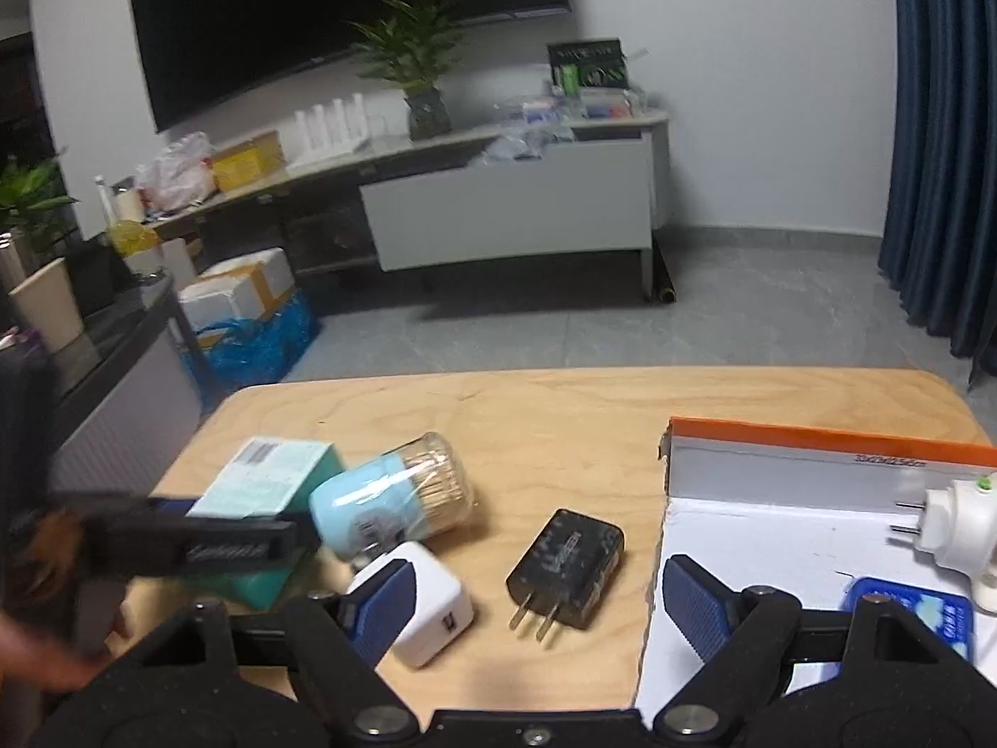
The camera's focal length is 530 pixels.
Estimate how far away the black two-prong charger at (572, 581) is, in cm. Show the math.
Physical size ≈ 3.8 cm
Endpoints: (524, 555), (602, 597)
Size in pixels = √((602 − 524)² + (597 − 555)²) = 89 px
Distance = focal length × physical size ÷ size in pixels = 530 × 3.8 ÷ 89 = 22.6 cm
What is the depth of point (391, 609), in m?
0.115
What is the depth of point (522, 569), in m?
0.217
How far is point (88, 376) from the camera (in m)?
0.382
